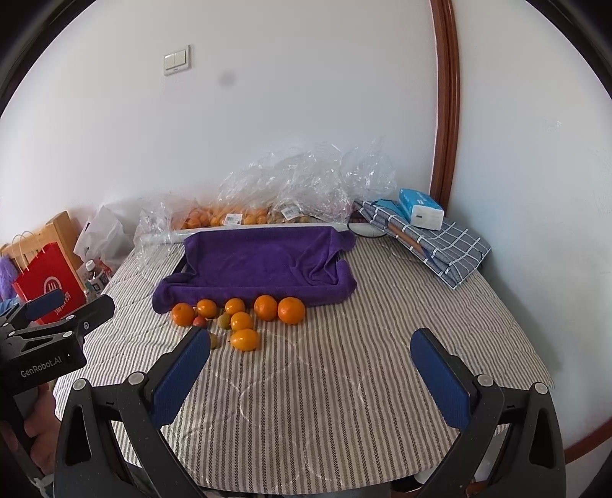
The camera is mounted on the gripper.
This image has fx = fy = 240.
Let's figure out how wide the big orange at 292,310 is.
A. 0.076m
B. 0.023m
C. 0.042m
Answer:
C
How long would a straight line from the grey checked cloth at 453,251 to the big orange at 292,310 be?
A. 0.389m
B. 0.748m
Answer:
A
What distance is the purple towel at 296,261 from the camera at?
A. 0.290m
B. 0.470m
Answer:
B
